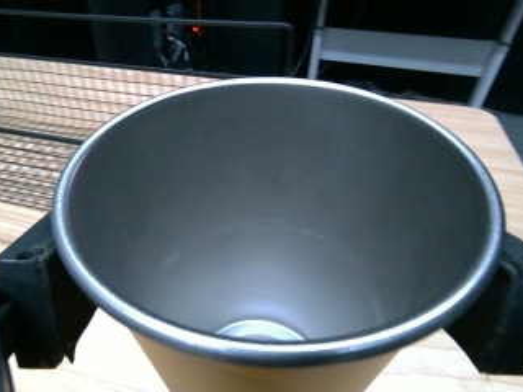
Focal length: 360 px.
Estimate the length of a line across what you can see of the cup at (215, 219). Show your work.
Actual size ≈ 7.7 cm
Opposite edges: (52, 213), (500, 232)
Size in pixels = sqrt((500 - 52)^2 + (232 - 213)^2) = 448 px
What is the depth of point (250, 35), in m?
1.65
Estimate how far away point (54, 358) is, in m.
0.07
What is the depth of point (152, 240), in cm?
10.0
